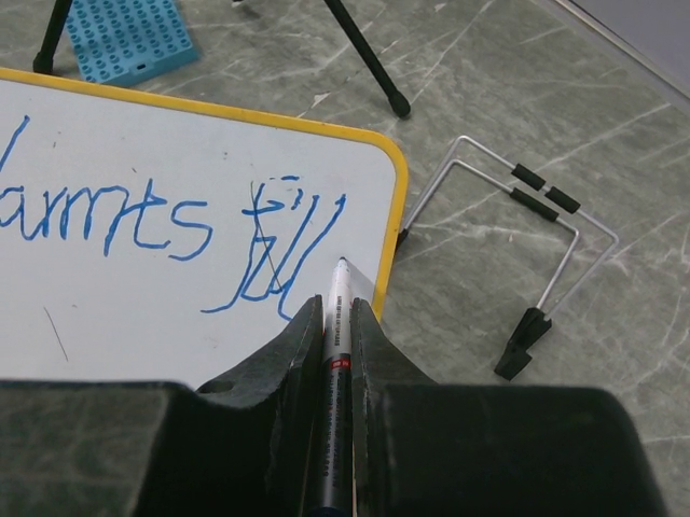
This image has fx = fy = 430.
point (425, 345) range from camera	40.2 centimetres
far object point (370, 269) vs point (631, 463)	point (370, 269)
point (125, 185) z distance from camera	21.5 centimetres
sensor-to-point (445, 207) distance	44.2 centimetres
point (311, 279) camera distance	20.7 centimetres
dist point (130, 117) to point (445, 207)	31.2 centimetres
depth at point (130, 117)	21.0 centimetres
